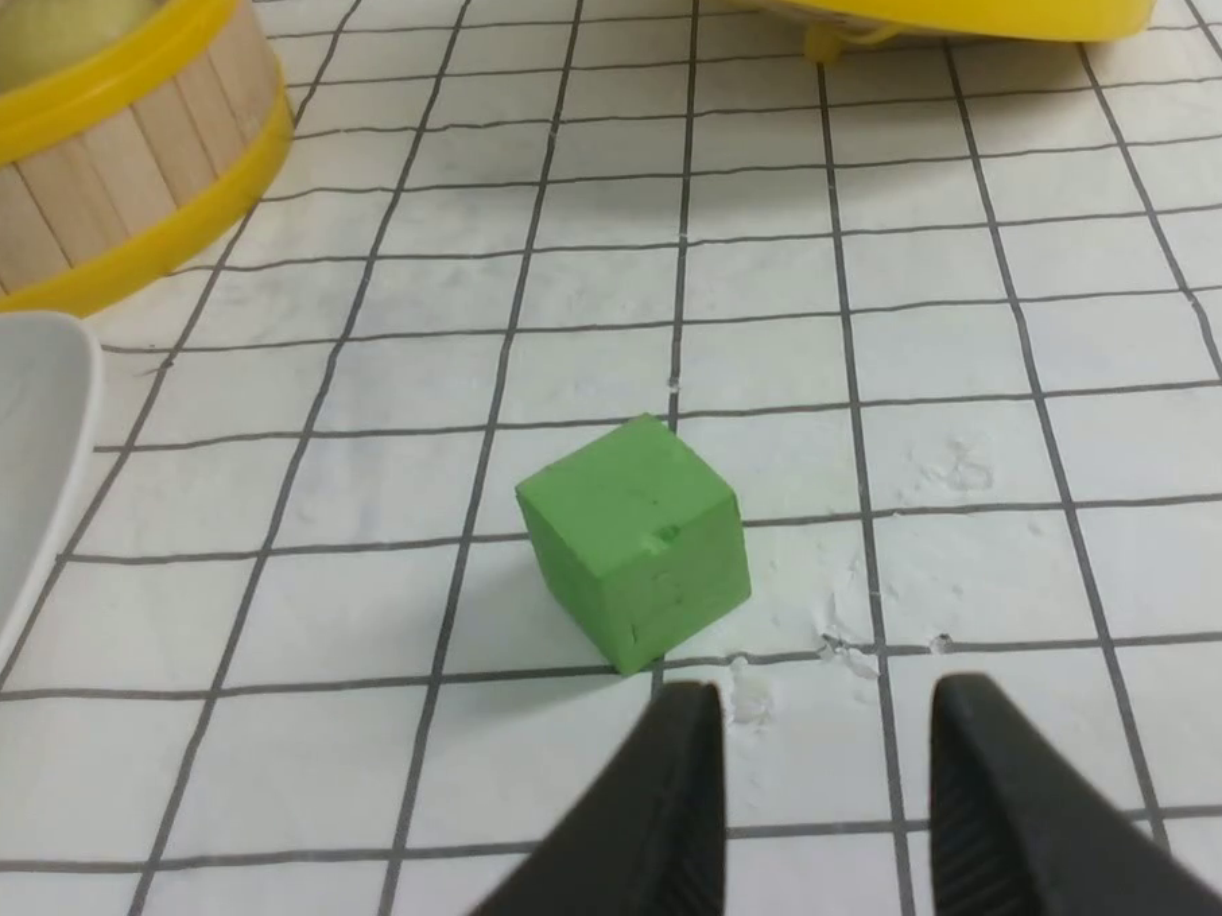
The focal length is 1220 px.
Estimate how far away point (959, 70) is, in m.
0.450
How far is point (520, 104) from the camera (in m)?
0.456
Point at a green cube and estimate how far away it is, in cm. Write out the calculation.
Location: (635, 539)
Edge pixels: (582, 446), (699, 632)
Size in pixels = √((699 - 582)² + (632 - 446)²) = 220 px
Physical size ≈ 4.8 cm
Depth = focal length · physical size / size in pixels = 1220 · 4.8 / 220 = 26.6 cm
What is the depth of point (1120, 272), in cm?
35.4
